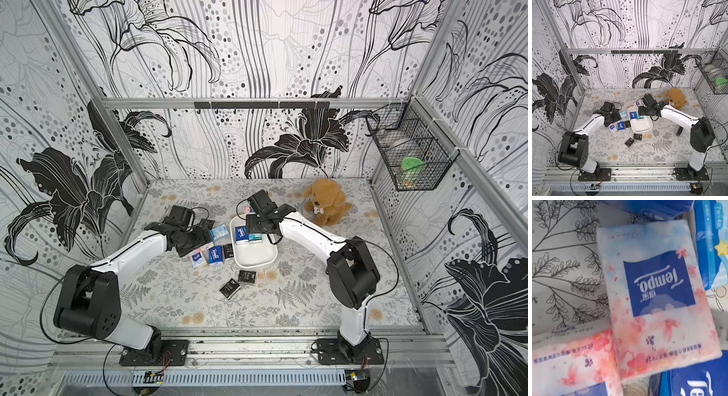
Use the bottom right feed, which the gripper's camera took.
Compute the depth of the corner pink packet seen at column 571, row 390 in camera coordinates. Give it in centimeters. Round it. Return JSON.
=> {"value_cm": 14}
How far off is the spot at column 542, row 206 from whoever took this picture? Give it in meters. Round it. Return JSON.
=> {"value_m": 0.15}
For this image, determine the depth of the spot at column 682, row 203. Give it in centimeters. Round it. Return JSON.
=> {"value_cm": 11}
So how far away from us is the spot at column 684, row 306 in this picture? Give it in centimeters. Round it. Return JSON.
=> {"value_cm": 13}
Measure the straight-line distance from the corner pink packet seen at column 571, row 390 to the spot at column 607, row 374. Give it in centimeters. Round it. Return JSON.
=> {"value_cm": 2}
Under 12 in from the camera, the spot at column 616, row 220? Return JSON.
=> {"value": true}
